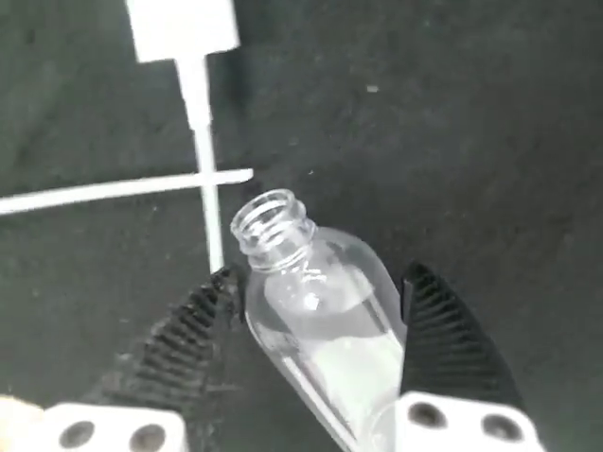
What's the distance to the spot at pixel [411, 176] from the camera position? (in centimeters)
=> 13.8 centimeters
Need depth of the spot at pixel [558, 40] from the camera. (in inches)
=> 4.9 inches
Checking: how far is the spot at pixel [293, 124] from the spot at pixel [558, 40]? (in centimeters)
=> 8.1 centimeters
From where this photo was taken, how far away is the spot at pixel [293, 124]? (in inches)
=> 5.1 inches
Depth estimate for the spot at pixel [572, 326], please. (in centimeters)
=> 16.4 centimeters
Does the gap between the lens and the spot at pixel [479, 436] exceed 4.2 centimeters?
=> yes
